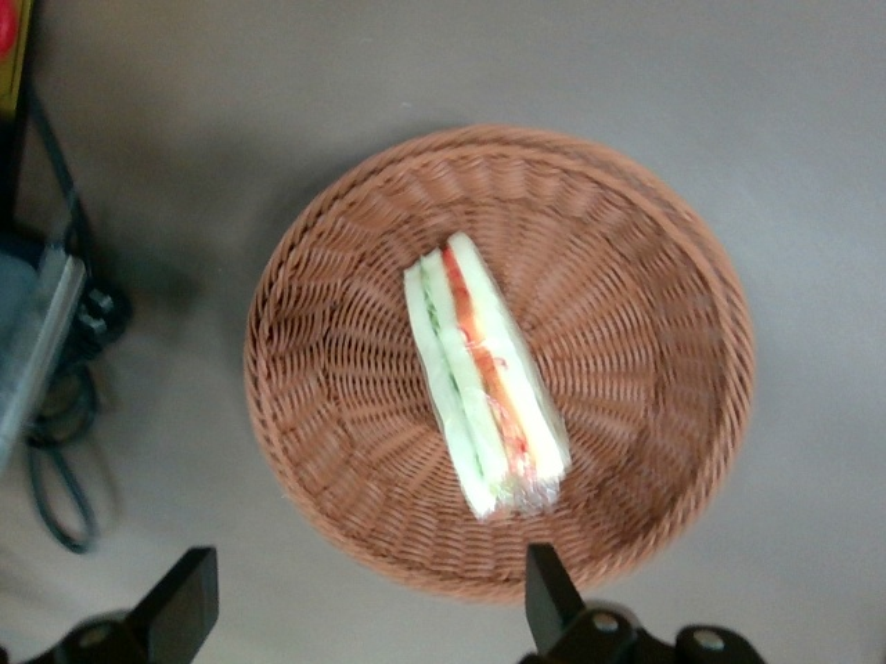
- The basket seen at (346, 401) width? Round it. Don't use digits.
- twenty-nine centimetres
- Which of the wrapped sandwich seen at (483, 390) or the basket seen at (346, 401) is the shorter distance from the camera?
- the wrapped sandwich
